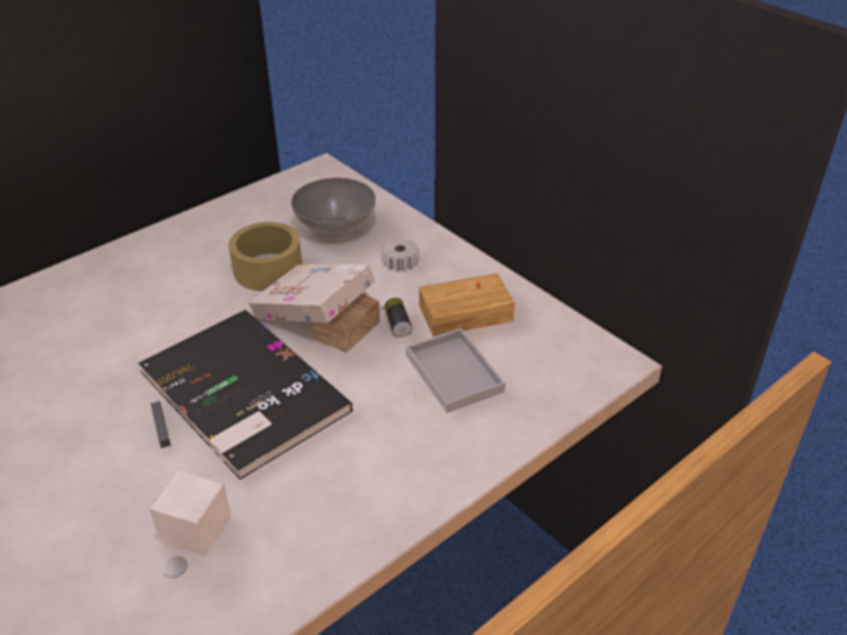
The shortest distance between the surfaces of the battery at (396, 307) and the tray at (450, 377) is 3.0 cm.
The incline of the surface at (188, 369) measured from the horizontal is 0°.
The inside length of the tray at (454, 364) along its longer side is 10.4 cm.
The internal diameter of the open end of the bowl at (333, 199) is 12.0 cm.
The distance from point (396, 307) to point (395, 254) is 12.0 cm.
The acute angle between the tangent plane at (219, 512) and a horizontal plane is 90°.
